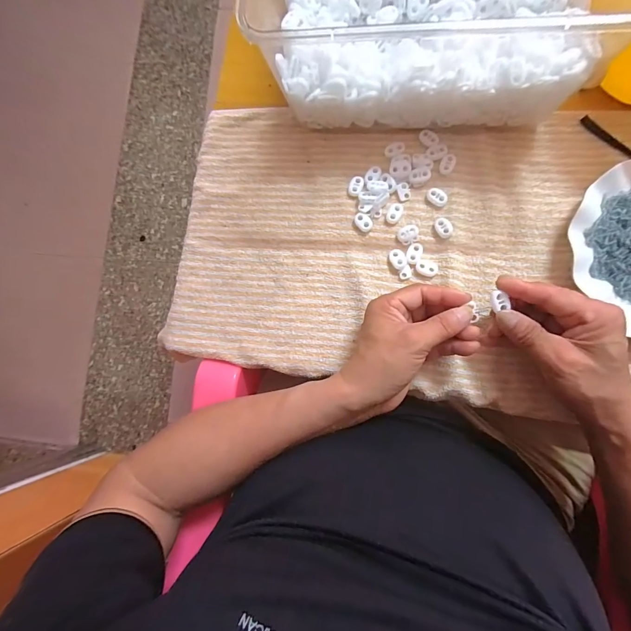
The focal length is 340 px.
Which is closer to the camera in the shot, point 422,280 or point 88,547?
point 88,547

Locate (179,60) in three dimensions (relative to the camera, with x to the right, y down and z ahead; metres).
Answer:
(-0.409, -0.770, 1.033)

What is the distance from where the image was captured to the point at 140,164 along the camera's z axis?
994 millimetres

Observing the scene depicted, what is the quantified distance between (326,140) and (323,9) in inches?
4.42

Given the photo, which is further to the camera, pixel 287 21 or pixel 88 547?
pixel 287 21

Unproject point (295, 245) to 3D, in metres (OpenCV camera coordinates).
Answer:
(-0.022, -0.077, 0.378)

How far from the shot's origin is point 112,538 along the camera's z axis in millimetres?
264

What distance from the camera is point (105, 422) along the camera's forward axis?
897 millimetres

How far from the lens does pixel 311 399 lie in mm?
295

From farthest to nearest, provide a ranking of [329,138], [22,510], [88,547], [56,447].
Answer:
[56,447]
[22,510]
[329,138]
[88,547]

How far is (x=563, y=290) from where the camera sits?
10.85 inches

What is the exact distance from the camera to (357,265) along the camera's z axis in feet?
1.198

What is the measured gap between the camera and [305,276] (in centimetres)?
37.3

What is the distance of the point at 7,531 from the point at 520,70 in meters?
0.880

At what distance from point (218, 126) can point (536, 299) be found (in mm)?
383

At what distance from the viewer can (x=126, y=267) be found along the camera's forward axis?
956 millimetres

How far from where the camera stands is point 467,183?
1.186 feet

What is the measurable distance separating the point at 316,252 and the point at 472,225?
165mm

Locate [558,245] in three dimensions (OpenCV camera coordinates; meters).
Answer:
(0.245, -0.071, 0.345)

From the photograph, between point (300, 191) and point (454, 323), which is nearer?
point (454, 323)

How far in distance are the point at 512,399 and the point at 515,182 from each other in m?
0.222

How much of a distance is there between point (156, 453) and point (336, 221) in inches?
11.40

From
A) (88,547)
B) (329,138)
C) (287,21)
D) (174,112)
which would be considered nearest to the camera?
(88,547)
